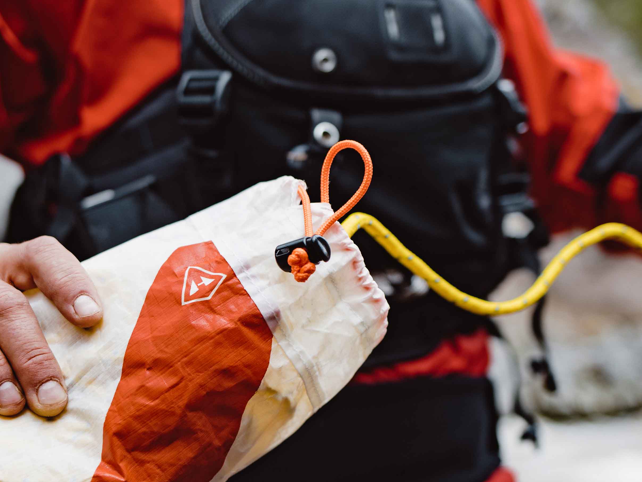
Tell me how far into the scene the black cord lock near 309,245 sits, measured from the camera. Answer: It's roughly 17.7 inches from the lens.
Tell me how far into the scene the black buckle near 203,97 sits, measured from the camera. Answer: It's roughly 24.1 inches from the lens.
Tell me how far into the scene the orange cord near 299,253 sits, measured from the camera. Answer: It's roughly 17.7 inches from the lens.
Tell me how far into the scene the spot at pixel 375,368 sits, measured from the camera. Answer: It's roughly 27.5 inches from the lens.
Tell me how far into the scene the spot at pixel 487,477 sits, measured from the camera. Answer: It's roughly 30.0 inches from the lens.
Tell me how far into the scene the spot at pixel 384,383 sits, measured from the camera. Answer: It's roughly 27.2 inches from the lens.
